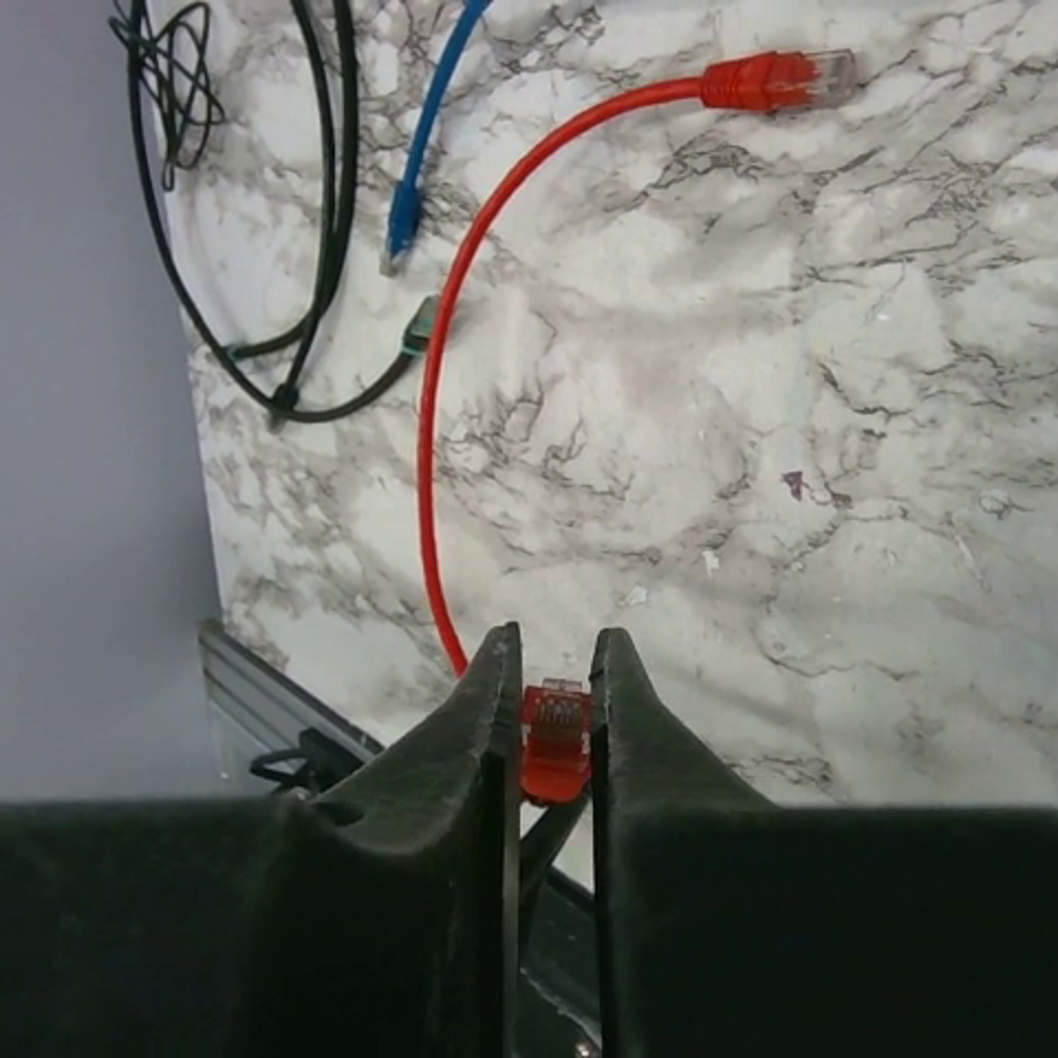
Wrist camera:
The span of the red plug seen at [779, 78] along its longest direction is 4.3 centimetres.
To fit around the red plug seen at [779, 78], the fingers should spread 1.4 centimetres.
